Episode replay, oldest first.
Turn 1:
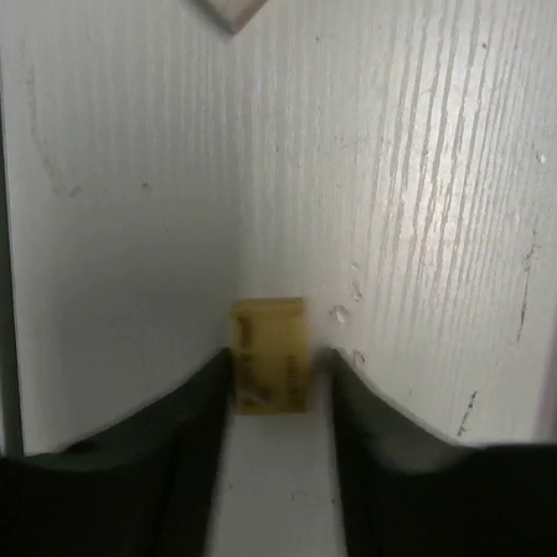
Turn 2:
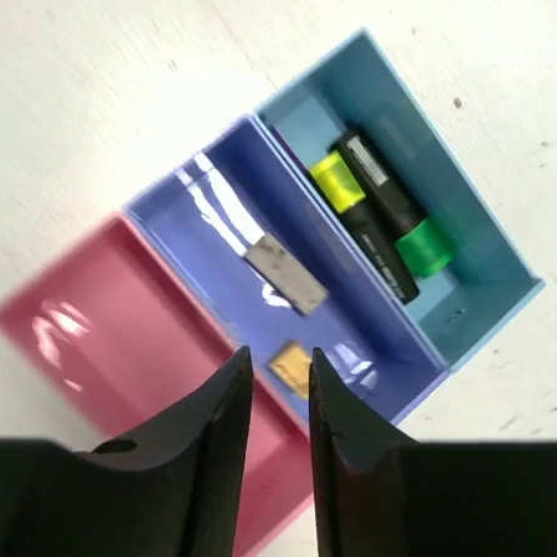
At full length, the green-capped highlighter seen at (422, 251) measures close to 10.3 centimeters.
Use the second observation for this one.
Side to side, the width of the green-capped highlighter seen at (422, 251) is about 2.3 centimeters.
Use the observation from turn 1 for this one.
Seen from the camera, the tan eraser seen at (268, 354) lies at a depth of 13.9 centimeters.
